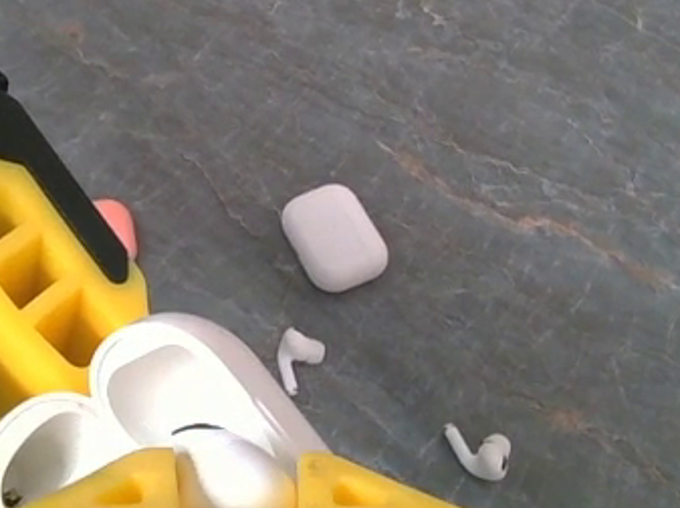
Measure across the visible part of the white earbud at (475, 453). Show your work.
Real size: about 2.5 cm
Endpoints: (452, 448), (507, 460)
Size in the image = sqrt((507 - 452)^2 + (460 - 448)^2) = 56 px
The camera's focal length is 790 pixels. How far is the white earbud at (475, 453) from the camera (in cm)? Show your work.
Depth = focal length * real size / size in the image = 790 * 2.5 / 56 = 35.3 cm
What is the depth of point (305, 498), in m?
0.078
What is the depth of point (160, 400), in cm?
10.5
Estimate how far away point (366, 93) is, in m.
0.498
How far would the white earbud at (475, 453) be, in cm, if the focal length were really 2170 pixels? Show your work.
Depth = focal length * real size / size in the image = 2170 * 2.5 / 56 = 96.9 cm
